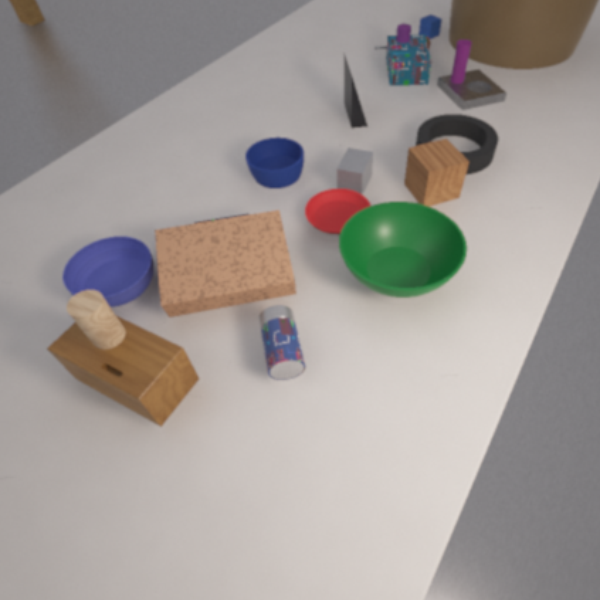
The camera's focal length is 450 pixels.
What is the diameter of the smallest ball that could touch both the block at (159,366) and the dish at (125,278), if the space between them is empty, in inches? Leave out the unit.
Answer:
1.2
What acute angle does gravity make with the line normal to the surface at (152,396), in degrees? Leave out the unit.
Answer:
89
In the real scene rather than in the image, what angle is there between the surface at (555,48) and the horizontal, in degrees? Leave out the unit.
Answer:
83
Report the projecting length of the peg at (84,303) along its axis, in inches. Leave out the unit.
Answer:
1.7
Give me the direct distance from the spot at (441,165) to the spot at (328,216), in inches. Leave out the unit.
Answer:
5.5
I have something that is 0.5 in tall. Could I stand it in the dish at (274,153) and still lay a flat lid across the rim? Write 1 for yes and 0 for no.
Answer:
1
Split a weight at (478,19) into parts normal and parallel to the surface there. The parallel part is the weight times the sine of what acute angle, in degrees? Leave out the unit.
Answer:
86
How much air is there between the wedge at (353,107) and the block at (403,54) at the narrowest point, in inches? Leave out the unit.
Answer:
2.7
